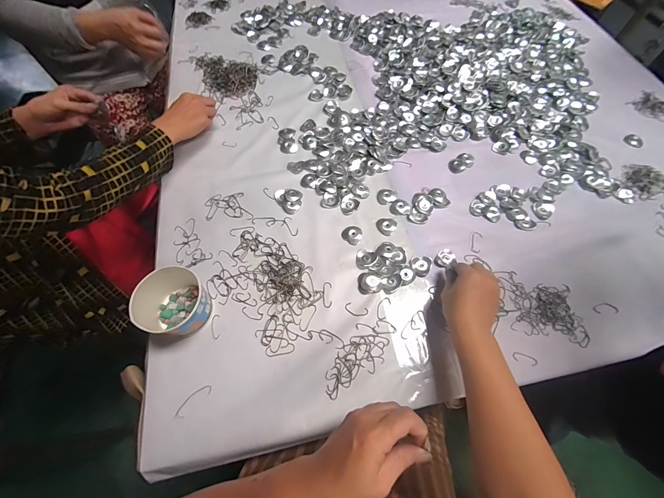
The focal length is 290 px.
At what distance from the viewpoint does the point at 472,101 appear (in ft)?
2.123

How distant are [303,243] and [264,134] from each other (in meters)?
0.291

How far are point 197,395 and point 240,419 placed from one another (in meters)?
0.075

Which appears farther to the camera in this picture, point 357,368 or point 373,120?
point 373,120

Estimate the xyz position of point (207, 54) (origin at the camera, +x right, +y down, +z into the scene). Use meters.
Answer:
(-0.331, -0.515, 0.758)

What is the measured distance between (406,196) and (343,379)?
0.350m

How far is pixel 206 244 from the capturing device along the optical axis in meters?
0.516

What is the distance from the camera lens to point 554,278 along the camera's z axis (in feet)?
1.606

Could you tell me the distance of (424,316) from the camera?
18.22 inches

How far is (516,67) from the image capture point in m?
0.705

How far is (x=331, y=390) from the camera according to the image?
0.411 metres

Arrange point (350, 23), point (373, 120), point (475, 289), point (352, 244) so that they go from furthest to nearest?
point (350, 23) > point (373, 120) > point (352, 244) > point (475, 289)

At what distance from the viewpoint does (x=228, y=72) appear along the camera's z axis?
0.704m

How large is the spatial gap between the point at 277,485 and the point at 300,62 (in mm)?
845

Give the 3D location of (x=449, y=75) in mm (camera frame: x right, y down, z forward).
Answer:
(276, -408, 673)

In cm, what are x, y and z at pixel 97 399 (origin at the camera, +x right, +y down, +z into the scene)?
(-82.6, 52.9, 100.6)

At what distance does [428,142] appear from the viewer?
620 millimetres

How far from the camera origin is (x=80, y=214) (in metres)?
0.418

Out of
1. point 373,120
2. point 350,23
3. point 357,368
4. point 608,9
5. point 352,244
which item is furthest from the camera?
point 608,9

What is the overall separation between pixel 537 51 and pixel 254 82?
744mm

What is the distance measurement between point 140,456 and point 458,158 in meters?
0.730

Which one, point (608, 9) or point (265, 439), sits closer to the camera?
point (265, 439)

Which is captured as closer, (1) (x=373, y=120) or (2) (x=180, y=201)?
(2) (x=180, y=201)
